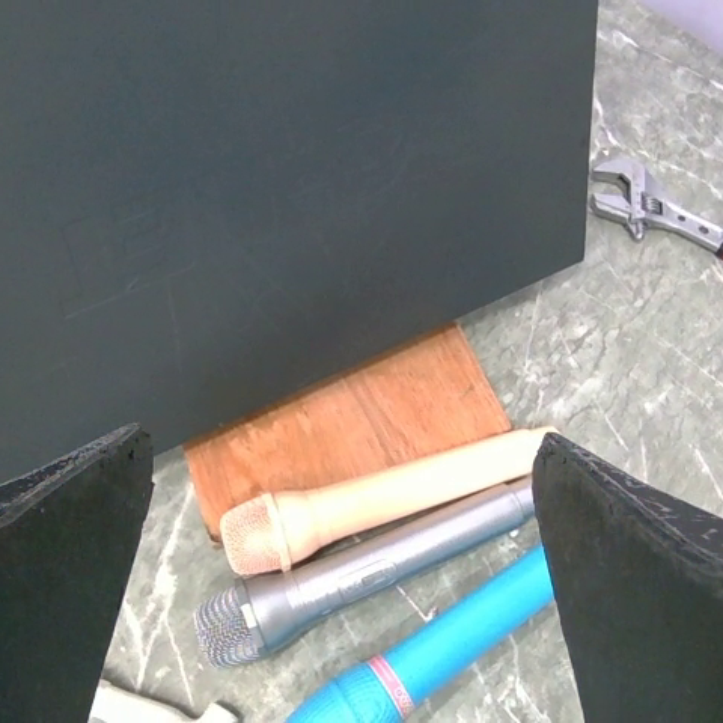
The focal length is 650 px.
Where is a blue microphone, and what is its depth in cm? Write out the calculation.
Pixel: (377, 692)
Opposite edges: (415, 633), (447, 682)
Span in the image = √((447 - 415)² + (682 - 633)²) = 59 px
Physical span ≈ 3.3 cm
Distance from the camera = focal length · physical span / span in the image = 650 · 3.3 / 59 = 36.4 cm
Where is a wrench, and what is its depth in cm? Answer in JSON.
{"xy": [643, 210], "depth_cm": 55.1}
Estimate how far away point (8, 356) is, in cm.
34.3
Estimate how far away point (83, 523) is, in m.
0.111
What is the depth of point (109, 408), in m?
0.390
